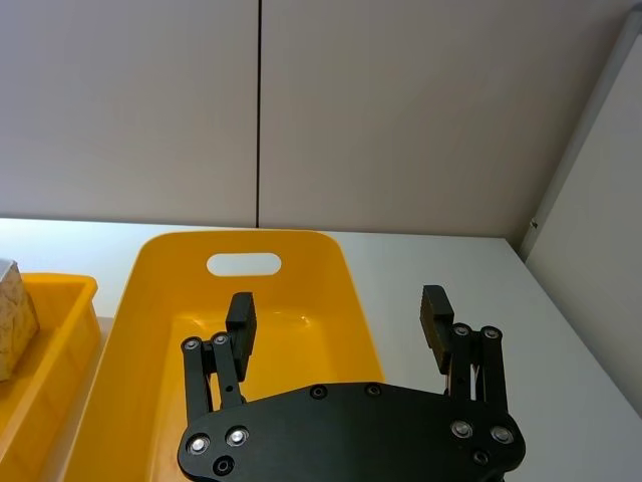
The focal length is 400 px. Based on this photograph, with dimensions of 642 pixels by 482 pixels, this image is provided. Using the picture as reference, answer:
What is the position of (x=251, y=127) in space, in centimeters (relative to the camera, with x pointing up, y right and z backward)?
(15.2, -9.6, -52.8)

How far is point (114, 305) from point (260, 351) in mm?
187

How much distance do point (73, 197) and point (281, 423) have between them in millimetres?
591

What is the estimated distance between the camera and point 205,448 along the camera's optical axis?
10.8 centimetres

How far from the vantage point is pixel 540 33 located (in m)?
0.472

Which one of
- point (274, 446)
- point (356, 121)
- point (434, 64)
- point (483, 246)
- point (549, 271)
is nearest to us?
point (274, 446)

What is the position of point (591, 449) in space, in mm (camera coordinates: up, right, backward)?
(-208, 268, -389)

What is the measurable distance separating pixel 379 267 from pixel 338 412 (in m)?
0.482

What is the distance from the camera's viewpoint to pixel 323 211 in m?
0.631

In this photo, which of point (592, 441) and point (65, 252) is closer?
point (592, 441)

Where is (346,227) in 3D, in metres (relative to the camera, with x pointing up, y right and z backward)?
(0.022, 0.040, -0.656)

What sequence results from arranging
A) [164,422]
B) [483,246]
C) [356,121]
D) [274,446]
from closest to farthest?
[274,446] → [164,422] → [356,121] → [483,246]

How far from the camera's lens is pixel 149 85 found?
479 millimetres

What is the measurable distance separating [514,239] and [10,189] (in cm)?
79.4

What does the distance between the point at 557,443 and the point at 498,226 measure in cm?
36.7

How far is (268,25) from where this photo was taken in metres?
0.447

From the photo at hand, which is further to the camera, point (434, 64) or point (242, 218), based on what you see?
point (242, 218)

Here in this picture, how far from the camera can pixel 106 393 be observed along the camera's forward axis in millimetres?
278

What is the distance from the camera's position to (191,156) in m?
0.548

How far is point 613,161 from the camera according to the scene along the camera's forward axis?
19.71 inches

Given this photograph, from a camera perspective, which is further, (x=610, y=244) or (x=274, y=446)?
(x=610, y=244)

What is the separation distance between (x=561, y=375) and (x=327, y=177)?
0.395 meters

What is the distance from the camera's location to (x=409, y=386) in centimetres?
42.9
